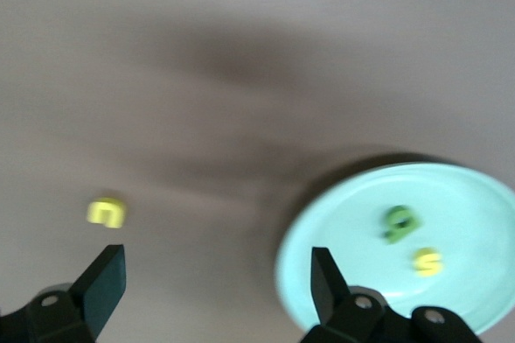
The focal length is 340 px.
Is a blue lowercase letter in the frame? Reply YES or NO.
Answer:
NO
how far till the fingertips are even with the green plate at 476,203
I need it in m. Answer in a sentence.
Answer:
It's 0.100 meters.
